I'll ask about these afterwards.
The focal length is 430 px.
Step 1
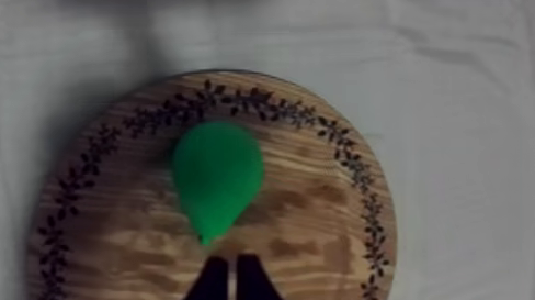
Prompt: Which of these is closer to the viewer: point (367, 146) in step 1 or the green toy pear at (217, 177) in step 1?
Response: the green toy pear at (217, 177) in step 1

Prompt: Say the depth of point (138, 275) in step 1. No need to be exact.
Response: ~30 centimetres

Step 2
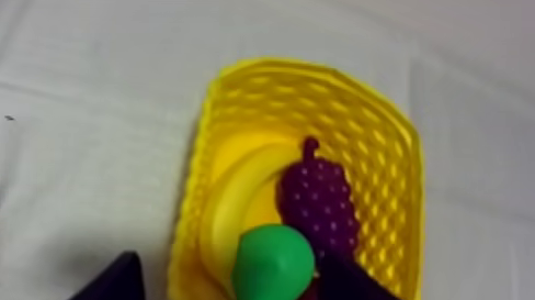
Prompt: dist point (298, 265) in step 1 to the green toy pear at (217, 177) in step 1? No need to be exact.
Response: ~13 centimetres

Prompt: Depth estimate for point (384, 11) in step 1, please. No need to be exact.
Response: ~36 centimetres

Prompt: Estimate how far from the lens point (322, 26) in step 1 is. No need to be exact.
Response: ~34 centimetres

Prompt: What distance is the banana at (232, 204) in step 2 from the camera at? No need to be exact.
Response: ~34 centimetres

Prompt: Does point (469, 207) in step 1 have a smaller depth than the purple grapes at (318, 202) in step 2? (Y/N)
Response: N

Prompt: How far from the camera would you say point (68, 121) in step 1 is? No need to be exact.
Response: ~28 centimetres

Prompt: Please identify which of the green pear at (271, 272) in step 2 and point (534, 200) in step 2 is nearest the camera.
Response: the green pear at (271, 272) in step 2

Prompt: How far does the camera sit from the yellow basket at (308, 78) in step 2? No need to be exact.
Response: ~33 centimetres

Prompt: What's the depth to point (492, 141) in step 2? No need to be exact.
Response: ~52 centimetres

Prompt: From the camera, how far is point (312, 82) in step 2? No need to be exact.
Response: ~33 centimetres

